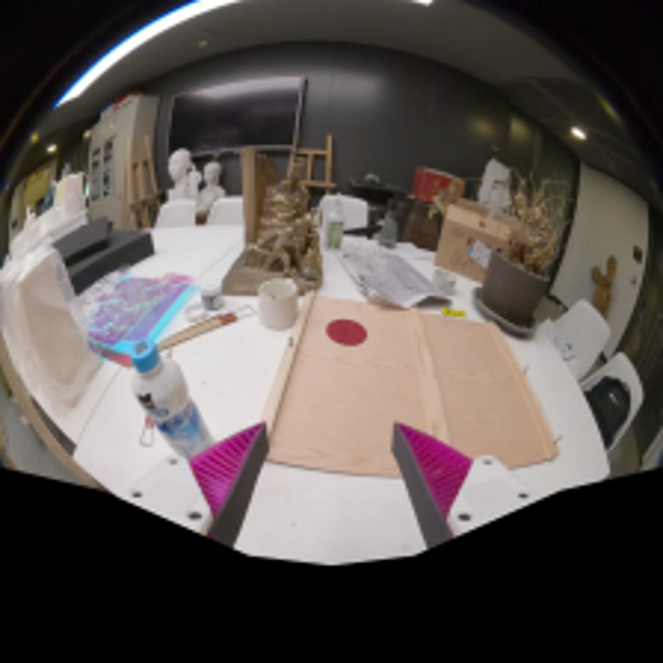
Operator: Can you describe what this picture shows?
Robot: A fisheye view from a two-fingered gripper shows a cluttered white table with a wooden board, a red disc, a bottle, a cup, a sculpture and a potted dried plant, in a room with white chairs and a dark wall.
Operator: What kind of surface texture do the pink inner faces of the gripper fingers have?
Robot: Ribbed, with parallel ridges
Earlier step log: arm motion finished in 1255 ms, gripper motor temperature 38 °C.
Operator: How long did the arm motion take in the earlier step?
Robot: The arm motion took 1255 ms.
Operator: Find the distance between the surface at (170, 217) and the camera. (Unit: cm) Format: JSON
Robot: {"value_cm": 162.1}
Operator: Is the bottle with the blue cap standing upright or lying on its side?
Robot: Standing upright
